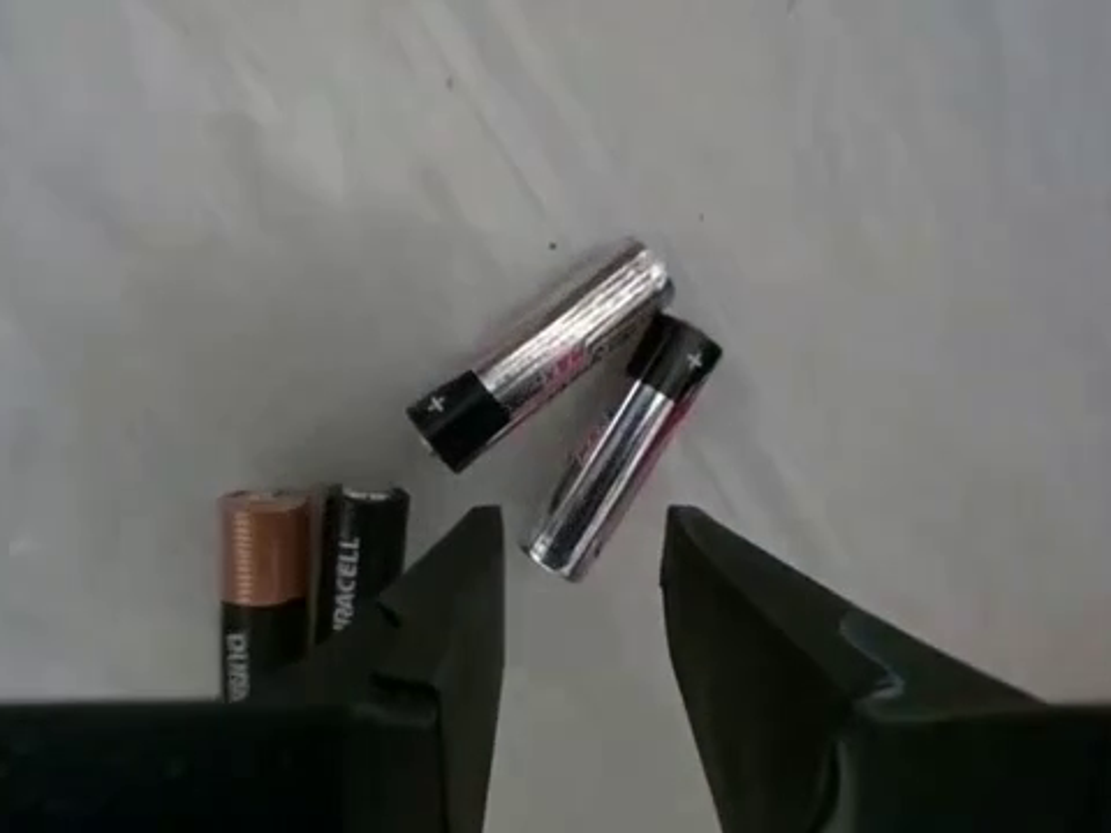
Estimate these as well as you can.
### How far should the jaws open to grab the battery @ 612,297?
Probably around 1.3 centimeters.

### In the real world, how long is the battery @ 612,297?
It comes to about 5.1 centimeters.

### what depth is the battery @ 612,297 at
Maybe 12.9 centimeters.

